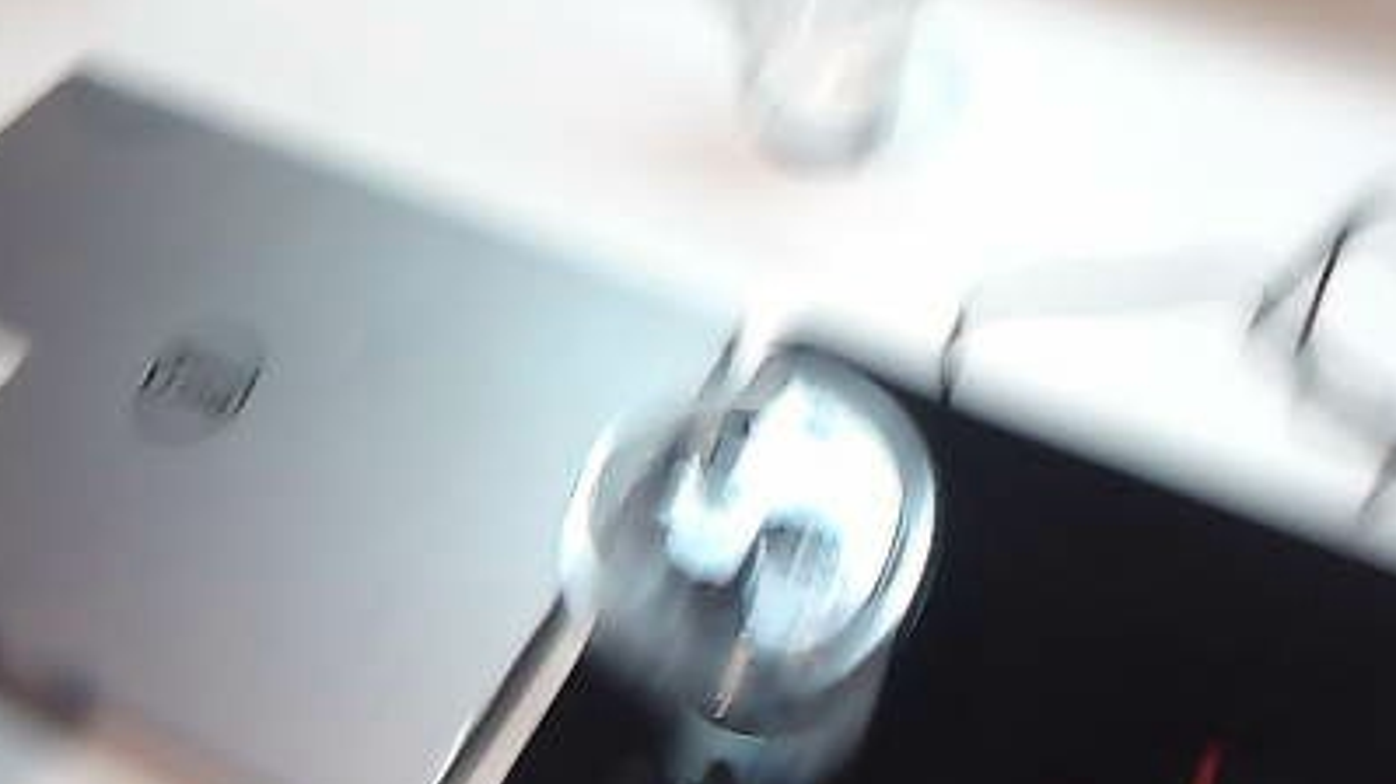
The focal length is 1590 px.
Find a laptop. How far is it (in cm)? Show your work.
Pixel: (229, 442)
Opposite edges: (45, 704), (316, 170)
Size in pixels = sqrt((316 - 45)**2 + (704 - 170)**2) = 599 px
Real size ~ 22.5 cm
Distance from the camera = focal length * real size / size in pixels = 1590 * 22.5 / 599 = 59.7 cm
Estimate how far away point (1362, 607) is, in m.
0.53
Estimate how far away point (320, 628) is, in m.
0.51
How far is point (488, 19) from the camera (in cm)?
73.9
